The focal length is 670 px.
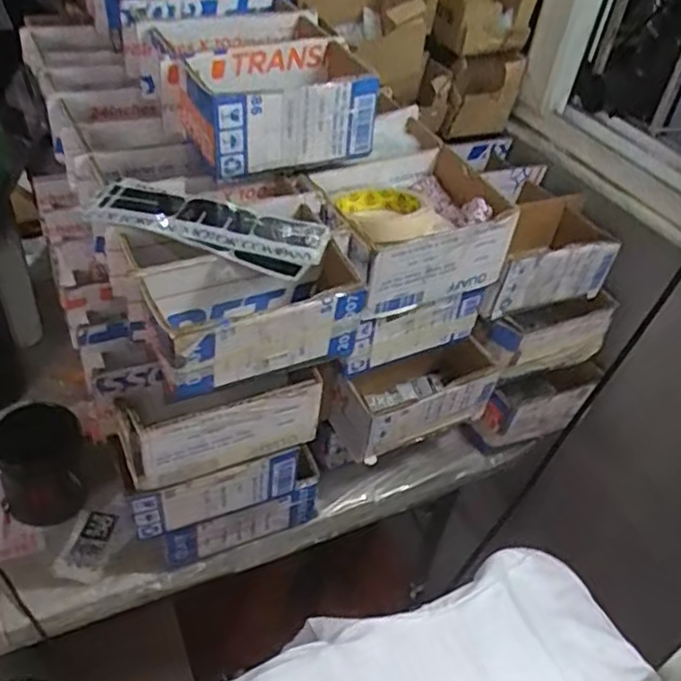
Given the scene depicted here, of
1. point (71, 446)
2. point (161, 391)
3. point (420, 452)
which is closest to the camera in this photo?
point (161, 391)

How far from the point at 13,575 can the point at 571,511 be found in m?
0.66

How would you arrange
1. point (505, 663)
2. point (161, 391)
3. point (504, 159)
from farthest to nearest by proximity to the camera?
point (504, 159)
point (161, 391)
point (505, 663)

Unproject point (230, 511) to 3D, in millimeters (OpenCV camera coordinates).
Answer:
(-103, 159, 626)

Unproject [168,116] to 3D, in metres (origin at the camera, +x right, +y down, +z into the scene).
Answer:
(-0.159, -0.208, 0.619)

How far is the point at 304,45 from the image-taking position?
2.057 feet

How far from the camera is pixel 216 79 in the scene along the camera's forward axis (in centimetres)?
60.1

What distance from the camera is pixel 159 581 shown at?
66.7 centimetres

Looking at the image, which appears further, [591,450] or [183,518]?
[591,450]

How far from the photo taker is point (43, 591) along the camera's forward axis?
641 mm

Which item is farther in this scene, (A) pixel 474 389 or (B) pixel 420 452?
(B) pixel 420 452

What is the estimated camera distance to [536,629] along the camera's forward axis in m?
0.53

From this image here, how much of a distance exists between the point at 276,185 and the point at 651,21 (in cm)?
60.9

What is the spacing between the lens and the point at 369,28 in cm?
80.8

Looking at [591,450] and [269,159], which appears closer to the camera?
[269,159]

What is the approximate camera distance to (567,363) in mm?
821

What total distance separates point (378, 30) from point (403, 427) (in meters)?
0.48

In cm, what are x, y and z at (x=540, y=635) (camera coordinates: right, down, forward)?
(15.3, 22.7, 52.6)

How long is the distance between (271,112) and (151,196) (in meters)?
0.12

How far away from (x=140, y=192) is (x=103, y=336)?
0.12m

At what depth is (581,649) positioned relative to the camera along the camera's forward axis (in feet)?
1.74

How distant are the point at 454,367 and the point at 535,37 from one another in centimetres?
41.7

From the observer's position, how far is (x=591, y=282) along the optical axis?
2.559 ft
